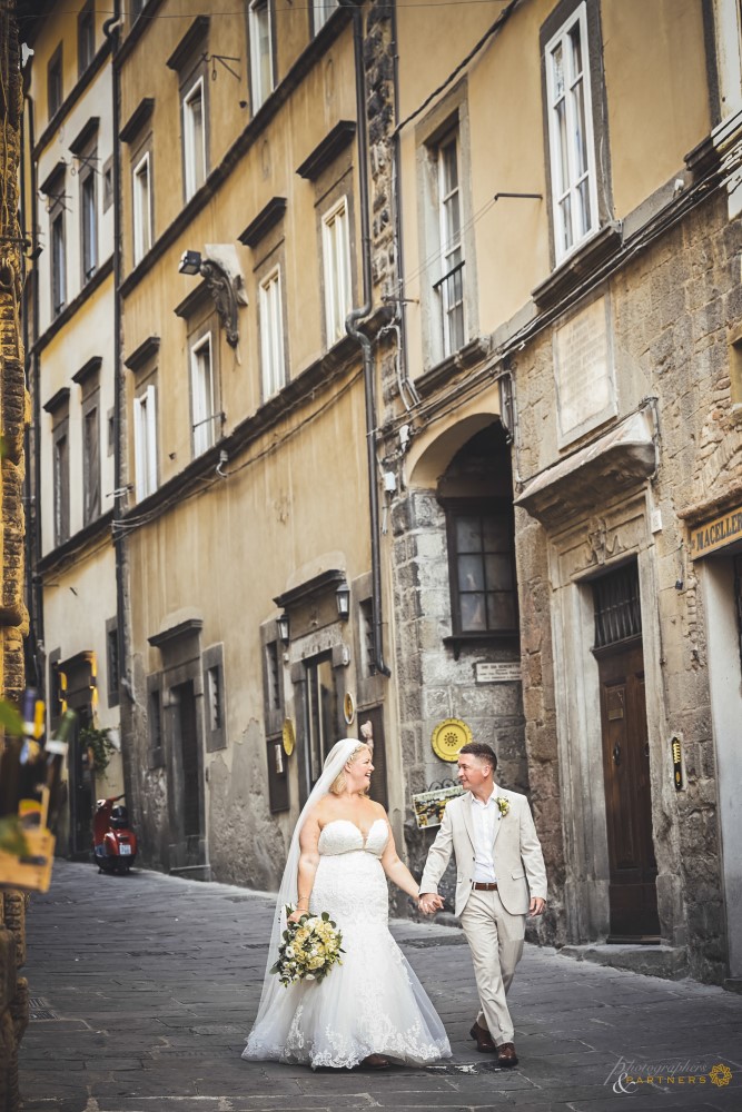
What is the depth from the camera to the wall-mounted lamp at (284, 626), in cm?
1971.9
